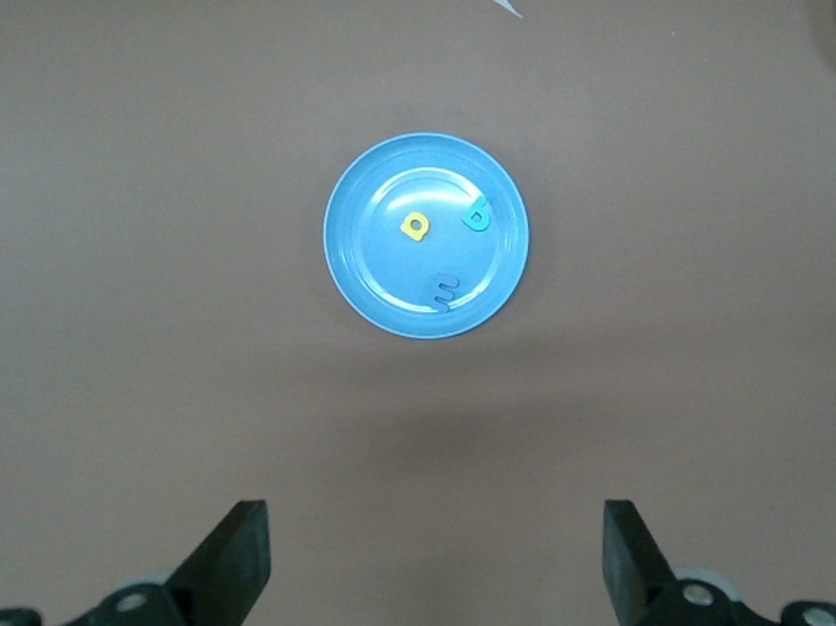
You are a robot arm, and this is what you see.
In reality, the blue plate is 197 mm wide.
